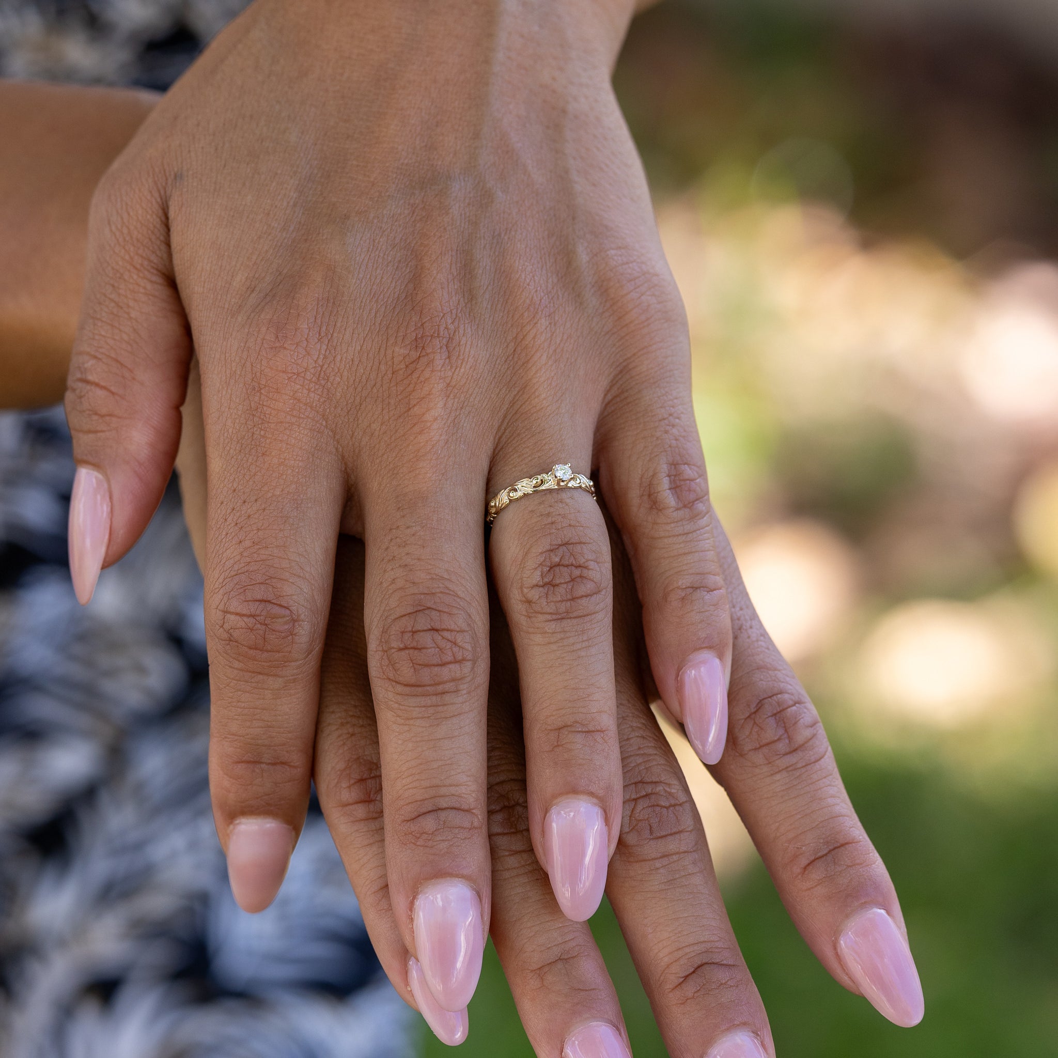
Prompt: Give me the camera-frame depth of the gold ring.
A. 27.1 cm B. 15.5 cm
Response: A

